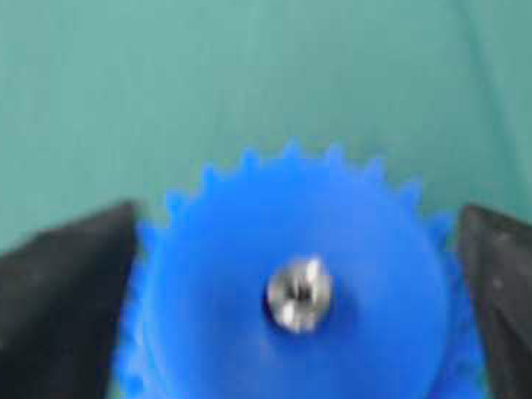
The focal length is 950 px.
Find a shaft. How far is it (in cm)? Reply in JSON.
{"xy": [299, 296], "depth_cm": 17.7}
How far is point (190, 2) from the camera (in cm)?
25.7
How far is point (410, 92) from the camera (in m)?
0.246
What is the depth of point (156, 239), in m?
0.192
